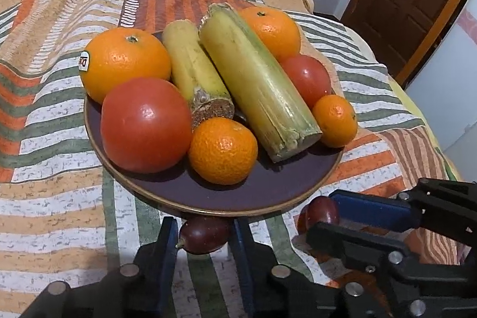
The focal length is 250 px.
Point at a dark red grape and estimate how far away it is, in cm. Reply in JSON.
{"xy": [206, 237], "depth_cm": 11.3}
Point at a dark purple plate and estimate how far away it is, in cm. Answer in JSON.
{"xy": [270, 182], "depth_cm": 14.0}
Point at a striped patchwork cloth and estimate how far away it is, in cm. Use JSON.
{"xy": [19, 129], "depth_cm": 15.2}
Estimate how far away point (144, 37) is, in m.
0.141
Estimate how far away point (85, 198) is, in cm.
12.7
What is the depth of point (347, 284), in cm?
6.6
